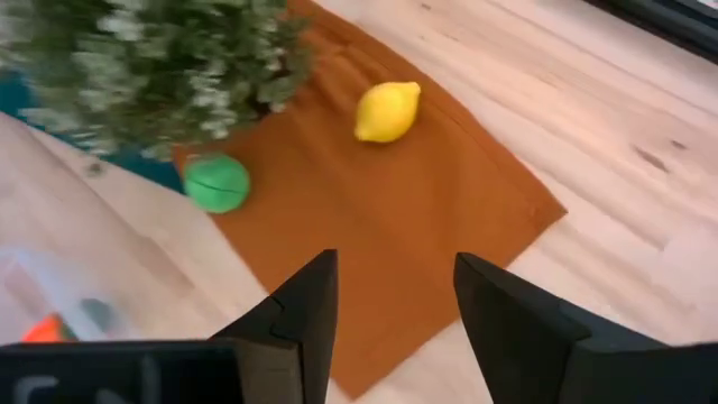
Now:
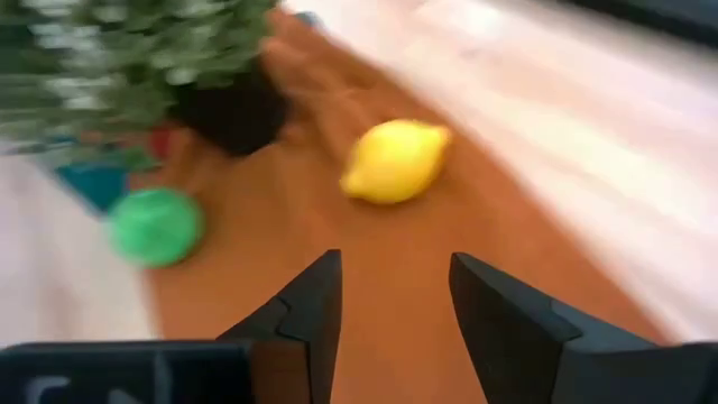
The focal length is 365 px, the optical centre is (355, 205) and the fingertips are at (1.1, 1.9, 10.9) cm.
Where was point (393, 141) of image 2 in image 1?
[385, 101]
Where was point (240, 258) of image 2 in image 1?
[287, 197]
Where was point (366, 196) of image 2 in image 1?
[370, 141]
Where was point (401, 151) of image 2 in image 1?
[392, 108]
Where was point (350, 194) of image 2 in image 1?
[360, 141]
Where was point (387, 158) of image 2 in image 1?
[383, 113]
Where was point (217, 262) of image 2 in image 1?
[269, 202]
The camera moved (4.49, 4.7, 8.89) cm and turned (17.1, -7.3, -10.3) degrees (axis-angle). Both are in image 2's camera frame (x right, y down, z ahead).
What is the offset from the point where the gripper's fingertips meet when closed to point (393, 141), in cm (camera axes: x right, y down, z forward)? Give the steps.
In image 1: (385, 101)
Lens distortion: small
With the camera's turn undone = (385, 101) rotated by (-17.1, 7.3, 10.3) degrees = (439, 222)
Parallax in y = 222 - 141 = 81 px
Pixels from centre = 222 - 205 = 17 px
Depth = (focal length × move down - pixels from centre × move ahead) / parallax = (365 × 4.7 - 17 × 8.89) / 81 = (1715.5 - 151.13) / 81 = 1564.37 / 81 = 19.3 cm
Right of the camera = (x - centre x) × depth / focal length = (393 - 355) × 19.3 / 365 = 2.0 cm
Down from the camera = (y - centre y) × depth / focal length = (141 - 205) × 19.3 / 365 = -3.4 cm
Offset = (right, down, depth) - fingertips = (2.0, -3.4, 19.3) - (1.1, 1.9, 10.9) = (0.9, -5.3, 8.4) cm
Would closing now pinch that exact spot? no
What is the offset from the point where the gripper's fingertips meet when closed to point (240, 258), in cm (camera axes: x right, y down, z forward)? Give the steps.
In image 1: (287, 197)
Lens distortion: small
With the camera's turn undone = (287, 197) rotated by (-17.1, 7.3, 10.3) degrees = (325, 299)
Parallax in x = 325 - 240 = 85 px
Pixels from centre = 325 - 355 = -30 px
Depth = (focal length × move right - pixels from centre × move ahead) / parallax = (365 × 4.49 - (-30) × 8.89) / 85 = (1638.85 - (-266.7)) / 85 = 1905.55 / 85 = 22.4 cm
Right of the camera = (x - centre x) × depth / focal length = (240 - 355) × 22.4 / 365 = -7.1 cm
Down from the camera = (y - centre y) × depth / focal length = (258 - 205) × 22.4 / 365 = 3.3 cm
Offset = (right, down, depth) - fingertips = (-7.1, 3.3, 22.4) - (1.1, 1.9, 10.9) = (-8.2, 1.4, 11.5) cm
Would closing now pinch that exact spot? no
